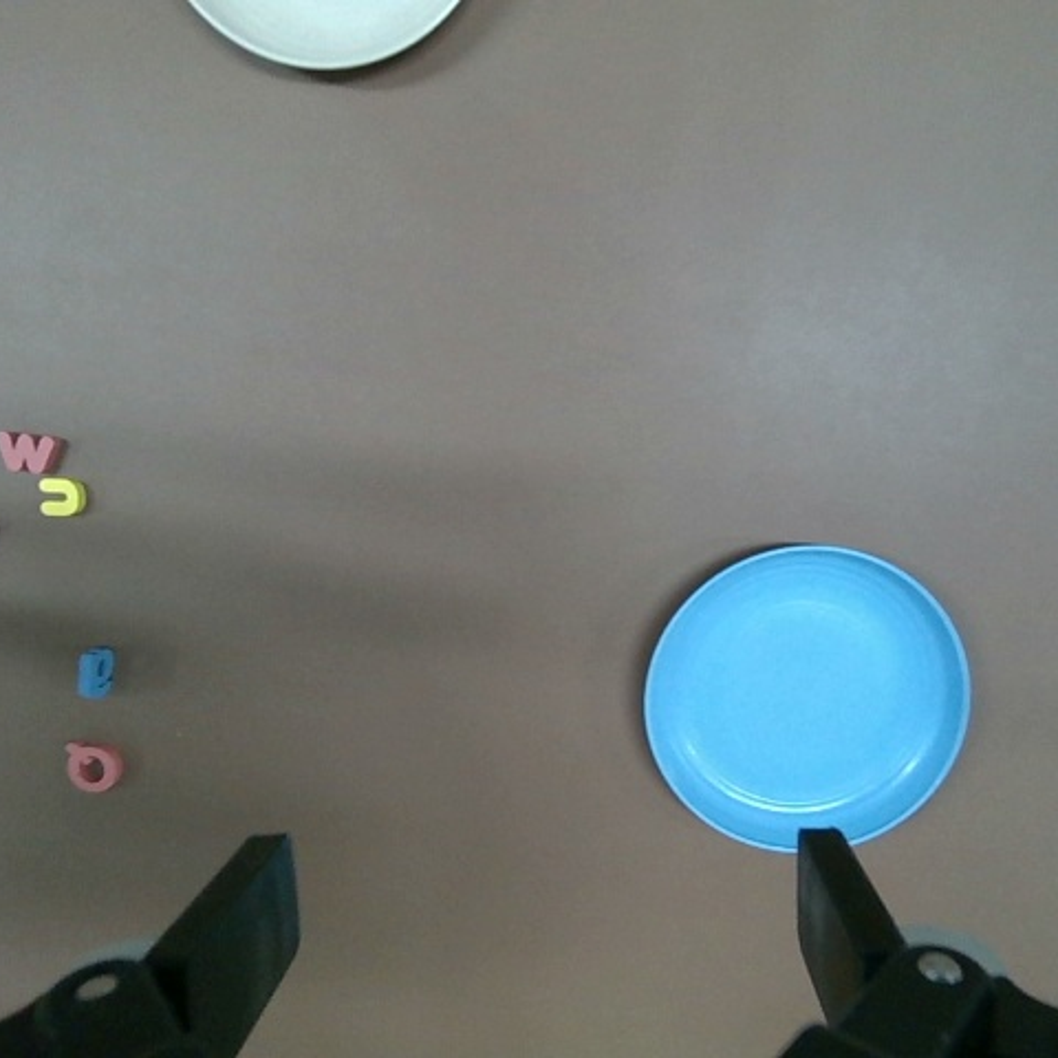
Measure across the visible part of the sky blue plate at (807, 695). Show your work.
Physical span ≈ 19.7 cm
Edge pixels: (646, 697), (968, 697)
Span in pixels = 968 - 646 = 322 px
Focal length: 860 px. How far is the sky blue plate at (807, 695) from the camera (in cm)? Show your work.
Depth = focal length * physical span / span in pixels = 860 * 19.7 / 322 = 52.6 cm
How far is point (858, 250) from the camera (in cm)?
49.8
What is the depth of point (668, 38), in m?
0.482
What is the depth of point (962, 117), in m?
0.484
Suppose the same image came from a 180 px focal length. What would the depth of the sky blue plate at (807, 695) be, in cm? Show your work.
Depth = focal length * physical span / span in pixels = 180 * 19.7 / 322 = 11.0 cm
